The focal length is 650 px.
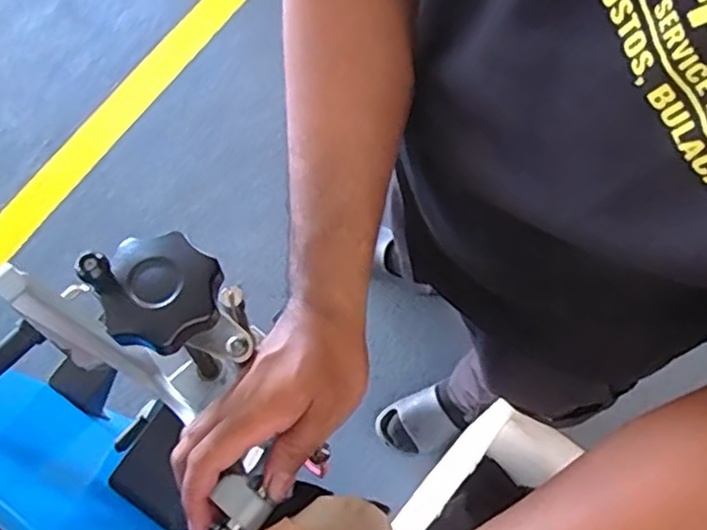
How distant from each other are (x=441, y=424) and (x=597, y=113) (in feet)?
3.639

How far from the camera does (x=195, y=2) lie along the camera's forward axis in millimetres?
1789

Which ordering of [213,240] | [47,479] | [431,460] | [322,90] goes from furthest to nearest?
[213,240], [431,460], [47,479], [322,90]

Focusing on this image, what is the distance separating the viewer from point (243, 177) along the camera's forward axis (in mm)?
1574

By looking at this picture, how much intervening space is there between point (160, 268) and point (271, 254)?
111.6cm

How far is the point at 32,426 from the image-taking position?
2.864 feet

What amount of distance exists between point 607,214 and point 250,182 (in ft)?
4.489

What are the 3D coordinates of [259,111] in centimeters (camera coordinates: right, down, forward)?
(-23.6, -38.6, 163.0)

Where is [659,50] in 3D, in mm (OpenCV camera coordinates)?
(96, -68, 204)

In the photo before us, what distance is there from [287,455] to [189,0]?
168.8 cm

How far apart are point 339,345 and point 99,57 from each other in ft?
5.267

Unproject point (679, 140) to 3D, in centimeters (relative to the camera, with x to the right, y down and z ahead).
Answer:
(10.7, -4.1, 21.3)

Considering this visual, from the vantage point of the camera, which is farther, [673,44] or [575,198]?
[575,198]

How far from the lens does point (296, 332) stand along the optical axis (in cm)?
39.2

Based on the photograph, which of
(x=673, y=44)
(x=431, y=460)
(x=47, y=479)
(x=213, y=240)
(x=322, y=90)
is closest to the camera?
(x=673, y=44)

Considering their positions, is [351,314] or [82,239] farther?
[82,239]

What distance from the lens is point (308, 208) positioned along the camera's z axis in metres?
0.390

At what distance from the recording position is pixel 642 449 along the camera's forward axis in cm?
33.9

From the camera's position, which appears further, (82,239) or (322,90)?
(82,239)

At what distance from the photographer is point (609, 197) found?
0.252 metres

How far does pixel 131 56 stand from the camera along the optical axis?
5.577ft

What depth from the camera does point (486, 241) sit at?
418 millimetres

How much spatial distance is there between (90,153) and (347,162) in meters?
1.407
